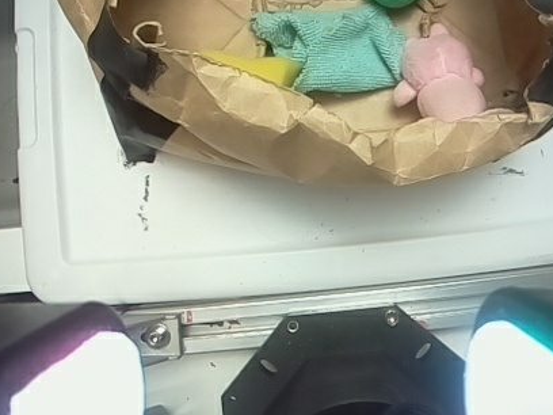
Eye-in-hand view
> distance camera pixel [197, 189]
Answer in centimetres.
29.7 cm
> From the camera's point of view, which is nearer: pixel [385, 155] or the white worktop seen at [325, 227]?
pixel [385, 155]
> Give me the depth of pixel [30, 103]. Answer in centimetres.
30.6 cm
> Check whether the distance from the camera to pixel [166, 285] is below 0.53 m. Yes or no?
yes
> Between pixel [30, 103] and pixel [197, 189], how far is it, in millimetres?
134 mm
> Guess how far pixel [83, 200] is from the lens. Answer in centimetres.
30.2 cm
